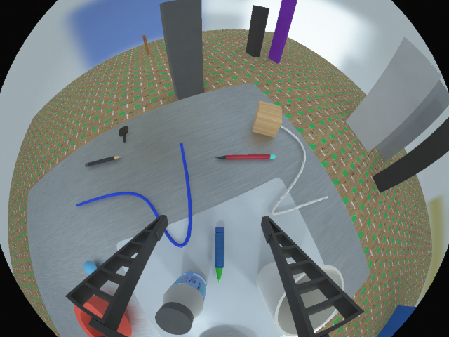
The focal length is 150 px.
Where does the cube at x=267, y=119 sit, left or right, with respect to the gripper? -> right
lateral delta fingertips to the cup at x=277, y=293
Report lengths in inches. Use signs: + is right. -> +2.3
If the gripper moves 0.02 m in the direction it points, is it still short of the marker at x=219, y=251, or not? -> yep
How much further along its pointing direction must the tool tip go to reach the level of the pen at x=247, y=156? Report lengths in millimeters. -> 148
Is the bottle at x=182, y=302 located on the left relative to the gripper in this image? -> yep
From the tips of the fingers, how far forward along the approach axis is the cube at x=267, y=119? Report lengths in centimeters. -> 16.0
